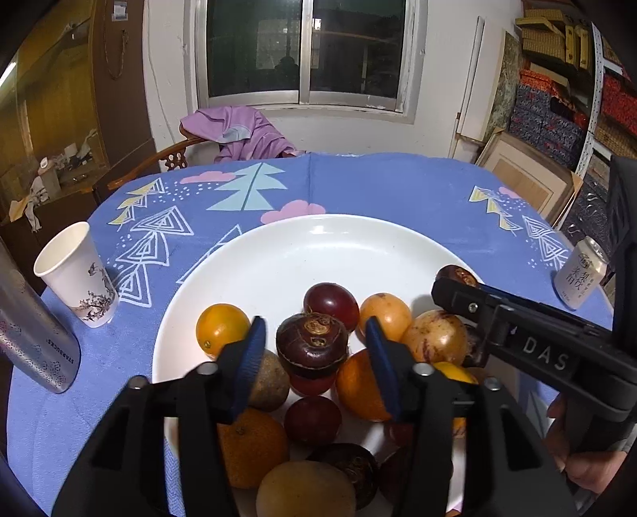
(1) Which of the point at (127,118) and the point at (512,235) is the camera farther from?
Solution: the point at (127,118)
(2) Depth of the point at (393,232) from the viewer? I need it in cm.
Solution: 22.4 centimetres
(3) Is the point at (438,143) further back in the scene than the point at (232,394)? (Y/N)
Solution: Y
(4) Checking: how far is the point at (393,232) from the point at (490,104)? I need it in cm.
Solution: 149.7 centimetres
(5) need distance the point at (232,394) to the point at (512,235)
I need it in cm.
Solution: 41.6 centimetres
(6) How far apart, point to point, are the point at (299,143) and the point at (438,143)? I need it in cm.
Solution: 80.7 centimetres
(7) Tell me how far into the scene the point at (299,143) sits, measured from the camera. I need it in cm.
Solution: 114.0 centimetres
